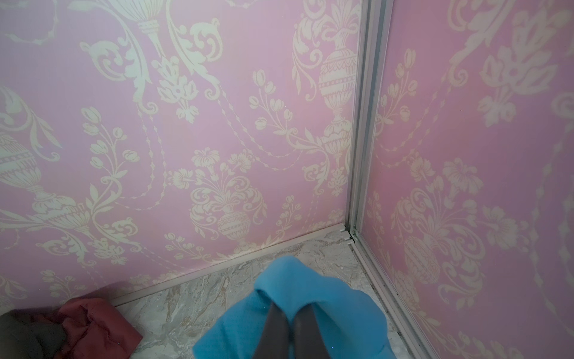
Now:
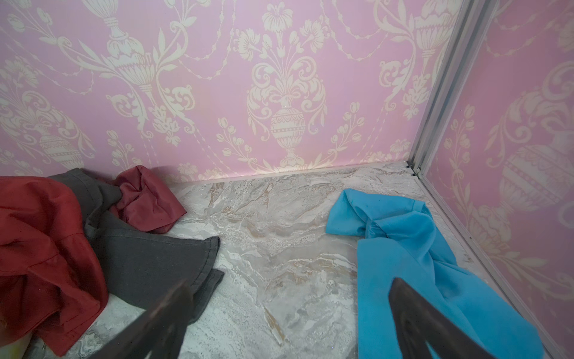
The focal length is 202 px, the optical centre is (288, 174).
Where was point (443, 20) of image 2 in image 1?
[342, 135]
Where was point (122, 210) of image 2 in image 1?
[68, 355]
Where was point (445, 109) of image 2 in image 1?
[361, 190]
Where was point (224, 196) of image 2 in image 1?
[181, 304]
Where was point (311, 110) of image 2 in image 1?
[253, 209]
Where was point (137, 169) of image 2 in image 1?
[81, 307]
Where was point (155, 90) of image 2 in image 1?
[92, 228]
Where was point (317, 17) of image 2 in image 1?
[241, 151]
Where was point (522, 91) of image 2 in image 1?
[401, 196]
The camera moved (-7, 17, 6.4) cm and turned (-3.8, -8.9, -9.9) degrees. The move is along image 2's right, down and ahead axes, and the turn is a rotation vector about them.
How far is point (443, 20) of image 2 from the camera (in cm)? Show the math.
Match in image 1: (342, 135)
Lens distortion: small, but non-square pixels can throw off triangulation
Depth ≈ 35.1 cm
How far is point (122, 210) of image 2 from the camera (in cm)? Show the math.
Match in image 1: (68, 355)
Lens distortion: small, but non-square pixels can throw off triangulation
Depth ≈ 44.8 cm
